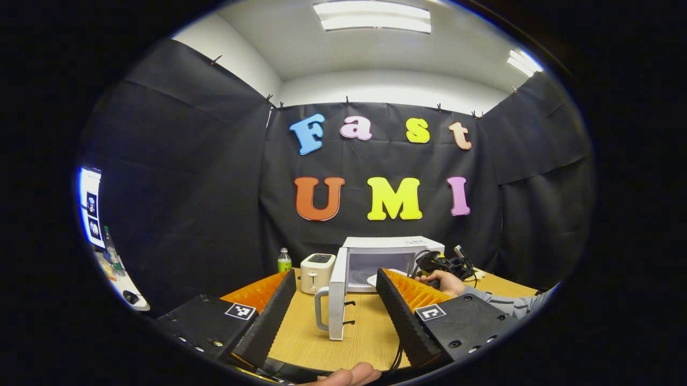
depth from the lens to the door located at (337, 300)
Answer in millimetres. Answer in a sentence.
The door located at (337, 300) lies at roughly 252 mm from the camera.
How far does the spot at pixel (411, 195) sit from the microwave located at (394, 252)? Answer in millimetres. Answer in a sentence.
A straight line from the microwave located at (394, 252) to the spot at pixel (411, 195) would be 530 mm long.
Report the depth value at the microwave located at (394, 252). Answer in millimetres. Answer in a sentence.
The depth of the microwave located at (394, 252) is 536 mm.
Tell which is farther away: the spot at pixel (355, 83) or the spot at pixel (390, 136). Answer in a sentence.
Between the spot at pixel (390, 136) and the spot at pixel (355, 83), the one that lies farther from the camera is the spot at pixel (355, 83).
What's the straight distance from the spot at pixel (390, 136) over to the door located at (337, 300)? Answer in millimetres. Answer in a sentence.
The spot at pixel (390, 136) and the door located at (337, 300) sit about 1102 mm from each other.
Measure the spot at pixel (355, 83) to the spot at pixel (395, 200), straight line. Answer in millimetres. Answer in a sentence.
Between the spot at pixel (355, 83) and the spot at pixel (395, 200), the distance is 1637 mm.
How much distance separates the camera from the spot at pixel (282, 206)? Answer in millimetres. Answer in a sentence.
The spot at pixel (282, 206) has a depth from the camera of 954 mm.
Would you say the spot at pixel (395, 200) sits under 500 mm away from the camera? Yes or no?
No.
